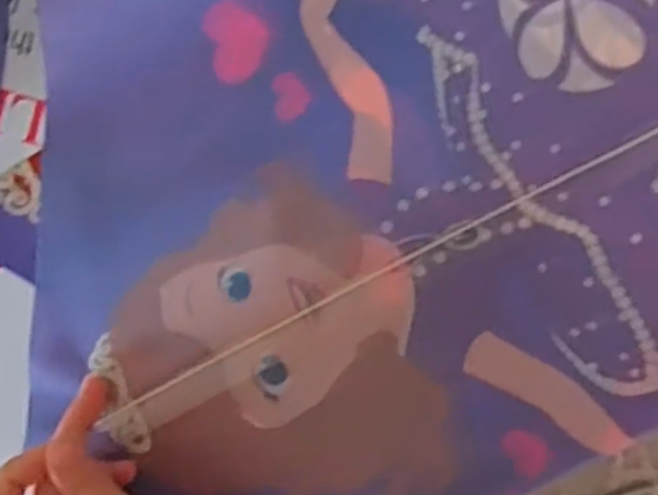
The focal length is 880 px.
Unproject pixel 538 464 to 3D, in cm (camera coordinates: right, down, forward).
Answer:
(9.1, 9.5, 39.3)

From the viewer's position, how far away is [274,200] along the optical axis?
1.345ft

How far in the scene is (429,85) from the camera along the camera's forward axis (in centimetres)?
39.6

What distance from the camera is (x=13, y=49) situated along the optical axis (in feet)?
1.386

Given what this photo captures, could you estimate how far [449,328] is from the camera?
0.400m

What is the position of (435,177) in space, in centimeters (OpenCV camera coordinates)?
(4.7, -3.2, 39.5)

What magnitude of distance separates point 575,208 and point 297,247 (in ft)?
0.410

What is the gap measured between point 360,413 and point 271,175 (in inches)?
4.62

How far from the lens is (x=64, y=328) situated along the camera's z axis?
0.422 meters

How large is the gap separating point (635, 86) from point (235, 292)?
0.658 ft

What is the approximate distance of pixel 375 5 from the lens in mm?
398

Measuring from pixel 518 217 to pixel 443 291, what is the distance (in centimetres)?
4.7

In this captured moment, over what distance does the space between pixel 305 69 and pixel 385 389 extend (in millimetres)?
152

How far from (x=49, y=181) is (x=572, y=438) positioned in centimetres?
27.1

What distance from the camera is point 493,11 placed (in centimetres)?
39.0

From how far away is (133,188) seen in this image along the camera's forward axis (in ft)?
1.362

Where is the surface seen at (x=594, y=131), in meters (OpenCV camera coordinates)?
(0.115, -0.050, 0.385)

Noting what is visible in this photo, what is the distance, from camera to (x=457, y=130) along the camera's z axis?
0.394 m
